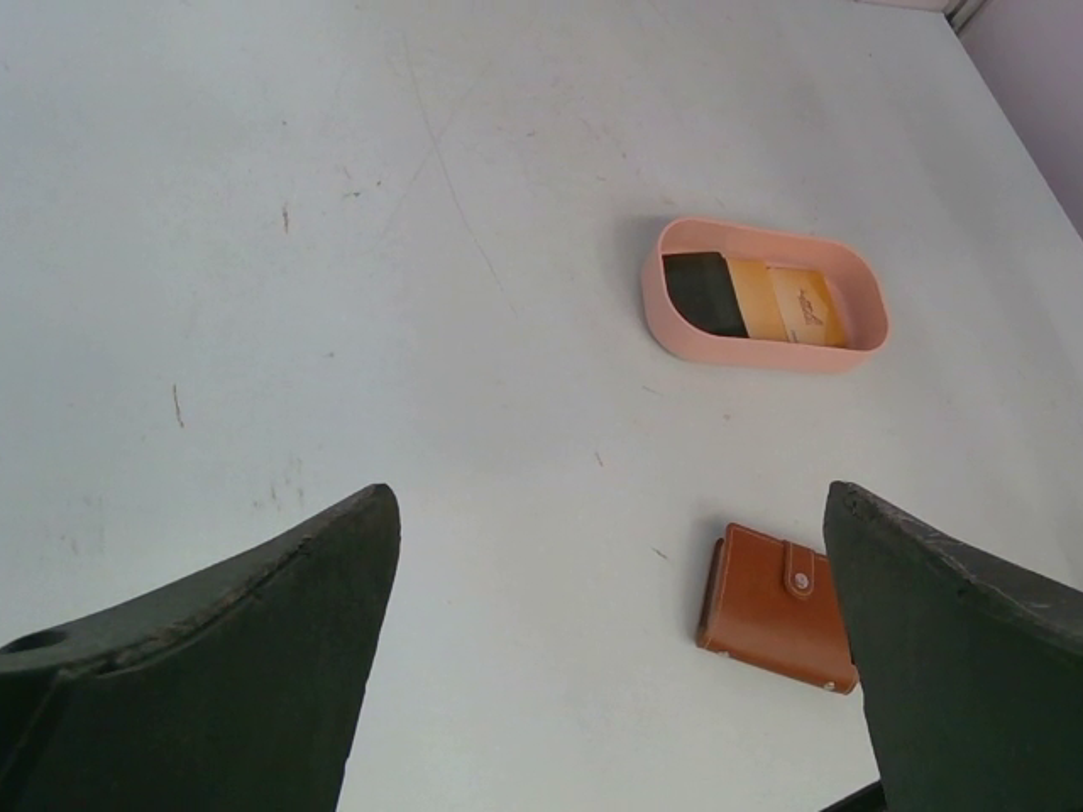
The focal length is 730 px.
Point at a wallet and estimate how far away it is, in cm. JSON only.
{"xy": [770, 621], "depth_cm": 43.3}
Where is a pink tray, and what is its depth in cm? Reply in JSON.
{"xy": [691, 235], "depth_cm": 54.1}
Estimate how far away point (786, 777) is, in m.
0.424
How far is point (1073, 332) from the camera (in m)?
0.701
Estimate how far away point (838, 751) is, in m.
0.441
